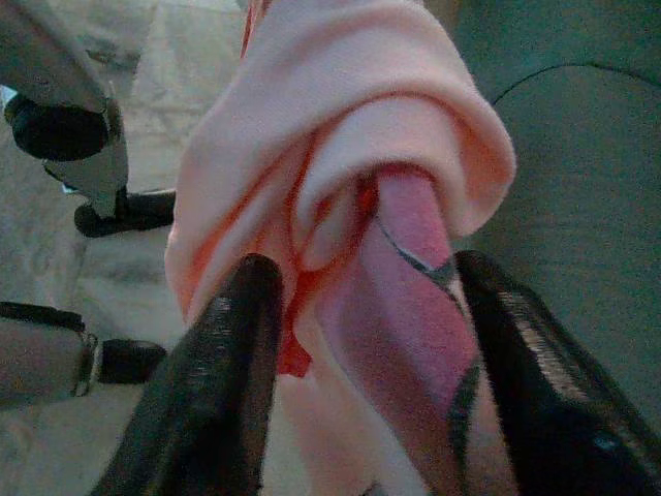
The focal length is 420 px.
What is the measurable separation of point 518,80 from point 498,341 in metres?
0.559

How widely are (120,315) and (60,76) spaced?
1.429 ft

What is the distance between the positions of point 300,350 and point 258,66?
0.079 m

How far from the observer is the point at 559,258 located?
43.5 cm

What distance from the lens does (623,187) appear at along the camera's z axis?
447mm

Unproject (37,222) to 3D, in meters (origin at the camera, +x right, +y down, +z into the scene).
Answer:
(-0.487, -0.039, 0.693)

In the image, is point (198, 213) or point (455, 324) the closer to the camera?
point (455, 324)

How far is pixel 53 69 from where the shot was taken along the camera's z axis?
354 mm

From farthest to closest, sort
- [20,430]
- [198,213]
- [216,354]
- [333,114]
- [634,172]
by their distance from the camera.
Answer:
[20,430]
[634,172]
[198,213]
[333,114]
[216,354]

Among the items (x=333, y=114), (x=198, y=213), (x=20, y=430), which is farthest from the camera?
(x=20, y=430)

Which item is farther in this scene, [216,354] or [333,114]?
[333,114]

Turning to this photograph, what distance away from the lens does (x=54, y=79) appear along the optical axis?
0.362 metres

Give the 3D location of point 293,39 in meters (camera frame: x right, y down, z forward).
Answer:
(-0.008, -0.046, 0.093)

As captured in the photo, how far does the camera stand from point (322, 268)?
0.346 ft

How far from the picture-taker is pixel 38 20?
323mm

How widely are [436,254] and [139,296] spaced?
725 millimetres

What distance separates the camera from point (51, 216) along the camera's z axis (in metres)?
0.700

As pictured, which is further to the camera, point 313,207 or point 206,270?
point 206,270

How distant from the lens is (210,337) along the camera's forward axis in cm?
6.7

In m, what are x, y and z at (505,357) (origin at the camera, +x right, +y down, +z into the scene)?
(0.029, 0.018, 0.068)

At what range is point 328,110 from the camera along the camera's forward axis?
3.37 inches

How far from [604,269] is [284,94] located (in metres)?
0.445
